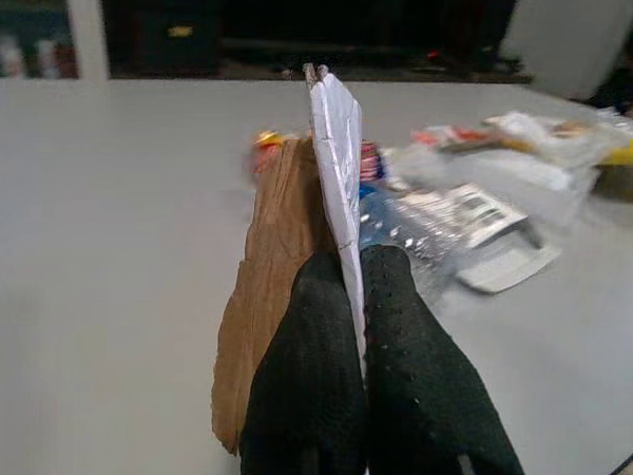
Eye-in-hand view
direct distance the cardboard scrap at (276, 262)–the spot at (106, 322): 15.9 centimetres.
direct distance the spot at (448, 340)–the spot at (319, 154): 4.8 centimetres.
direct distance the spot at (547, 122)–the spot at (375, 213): 33.0 centimetres.
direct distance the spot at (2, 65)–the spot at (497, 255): 112.1 centimetres.
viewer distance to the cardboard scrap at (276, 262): 11.1 centimetres.
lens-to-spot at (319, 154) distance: 9.5 centimetres.
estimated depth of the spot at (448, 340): 6.7 centimetres.
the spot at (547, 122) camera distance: 51.9 centimetres.
